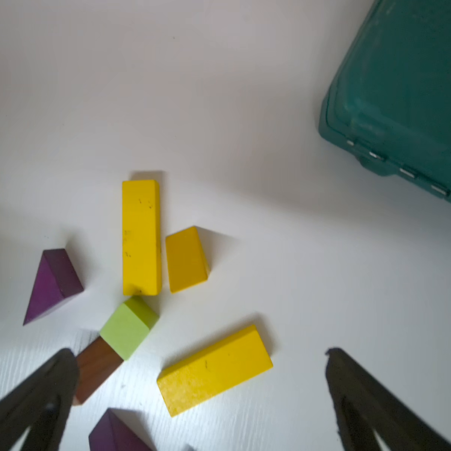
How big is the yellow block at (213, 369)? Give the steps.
True size ≈ 9.0 cm
Edge pixels: (162, 396), (263, 345)
Size in pixels = √((263 - 162)² + (396 - 345)²) = 113 px
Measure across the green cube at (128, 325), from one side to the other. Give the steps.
True size ≈ 3.0 cm
Edge pixels: (113, 313), (144, 338)
Size in pixels = √((144 - 113)² + (338 - 313)²) = 40 px
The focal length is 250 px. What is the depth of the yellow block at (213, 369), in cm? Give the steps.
Depth = focal length × true size / size in pixels = 250 × 9.0 / 113 = 19.9 cm
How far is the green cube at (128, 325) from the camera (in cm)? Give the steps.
Depth = focal length × true size / size in pixels = 250 × 3.0 / 40 = 18.8 cm
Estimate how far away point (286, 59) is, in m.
0.233
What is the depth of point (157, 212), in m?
0.219
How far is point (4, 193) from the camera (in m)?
0.240
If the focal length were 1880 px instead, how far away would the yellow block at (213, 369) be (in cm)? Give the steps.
Depth = focal length × true size / size in pixels = 1880 × 9.0 / 113 = 149.7 cm
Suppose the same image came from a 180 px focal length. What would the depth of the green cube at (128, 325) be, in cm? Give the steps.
Depth = focal length × true size / size in pixels = 180 × 3.0 / 40 = 13.5 cm
